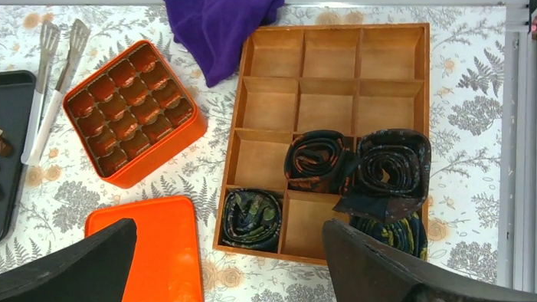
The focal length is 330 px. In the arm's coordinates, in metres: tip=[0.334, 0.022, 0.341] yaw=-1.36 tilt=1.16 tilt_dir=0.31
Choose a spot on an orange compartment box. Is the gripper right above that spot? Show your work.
Orange compartment box: pixel (131, 110)
Where the gripper would land: (281, 257)
Offset right in the image ≈ -0.227 m
Offset up in the image ≈ 0.231 m
Image right, in the arm's axes = (cos(yaw), sin(yaw)) = (cos(-1.36), sin(-1.36)) = (0.209, -0.978)
Image up, in the arm's axes = (-sin(yaw), cos(yaw)) = (0.978, 0.209)
Move = offset right × image right + offset up × image up = -0.227 × (0.209, -0.978) + 0.231 × (0.978, 0.209) = (0.178, 0.270) m
Goal = tip + move = (0.334, 0.022) + (0.178, 0.270) = (0.512, 0.292) m
Distance to move = √(0.178² + 0.270²) = 0.323 m
Lined up (within 0.02 m)? 0.323 ≥ 0.02, so no
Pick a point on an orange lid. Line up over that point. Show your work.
Orange lid: pixel (163, 293)
Where the gripper would land: (281, 257)
Offset right in the image ≈ -0.178 m
Offset up in the image ≈ -0.047 m
Image right, in the arm's axes = (cos(yaw), sin(yaw)) = (cos(-1.36), sin(-1.36)) = (0.209, -0.978)
Image up, in the arm's axes = (-sin(yaw), cos(yaw)) = (0.978, 0.209)
Move = offset right × image right + offset up × image up = -0.178 × (0.209, -0.978) + (-0.047) × (0.978, 0.209) = (-0.083, 0.164) m
Goal = tip + move = (0.334, 0.022) + (-0.083, 0.164) = (0.251, 0.186) m
Distance to move = √((-0.083)² + 0.164²) = 0.184 m
Already lined up (within 0.02 m)? 0.184 ≥ 0.02, so no
